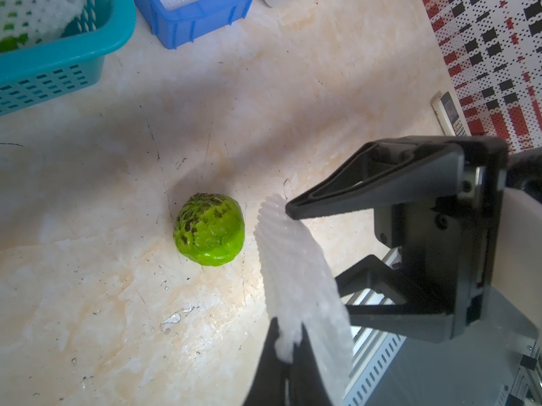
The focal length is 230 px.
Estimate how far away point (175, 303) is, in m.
0.249
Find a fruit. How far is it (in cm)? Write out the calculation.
Position in the image: (210, 227)
Edge pixels: (175, 227), (244, 232)
Span in the image = sqrt((244 - 175)**2 + (232 - 227)**2) = 69 px
Physical span ~ 6.3 cm
Distance from the camera = focal length * physical span / span in the image = 230 * 6.3 / 69 = 21.0 cm
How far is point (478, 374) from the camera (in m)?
0.497
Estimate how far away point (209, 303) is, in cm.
26.4
